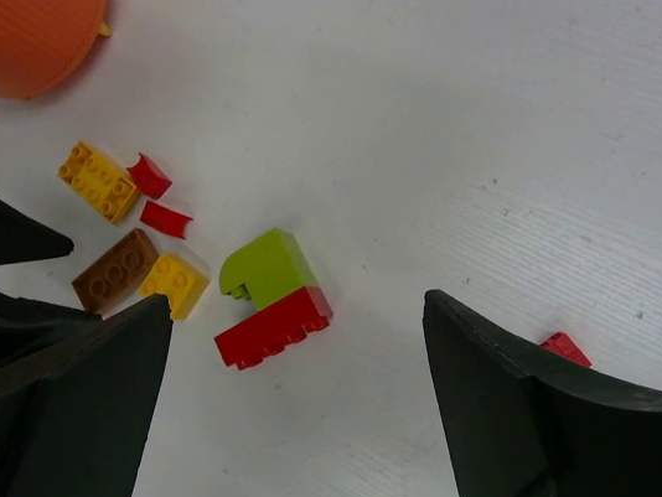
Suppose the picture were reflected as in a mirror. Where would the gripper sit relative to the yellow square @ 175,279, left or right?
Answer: Left
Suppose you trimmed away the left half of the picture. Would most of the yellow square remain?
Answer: No
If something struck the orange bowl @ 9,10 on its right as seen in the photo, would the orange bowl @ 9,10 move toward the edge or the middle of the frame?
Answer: The edge
